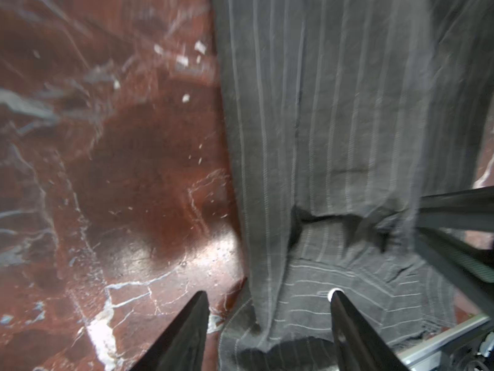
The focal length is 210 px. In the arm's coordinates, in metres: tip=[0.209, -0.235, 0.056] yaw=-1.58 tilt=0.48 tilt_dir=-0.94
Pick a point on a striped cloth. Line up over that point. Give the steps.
Striped cloth: pixel (358, 85)
Going straight down, the gripper lands at: (248, 269)
Gap right in the image: about 0.061 m
Gap up in the image: about 0.097 m
Image right, in the arm's axes = (cos(yaw), sin(yaw)) = (cos(-1.58), sin(-1.58)) = (-0.009, -1.000)
Image up, in the arm's axes = (-sin(yaw), cos(yaw)) = (1.000, -0.009)
Move = gap right * image right + gap up * image up = 0.061 * (-0.009, -1.000) + 0.097 * (1.000, -0.009) = (0.096, -0.062) m
Goal = tip + move = (0.209, -0.235) + (0.096, -0.062) = (0.305, -0.297) m
Distance to move = sqrt(0.096^2 + (-0.062)^2) = 0.114 m
Lined up to begin with (within 0.02 m)? 0.114 >= 0.02, so no
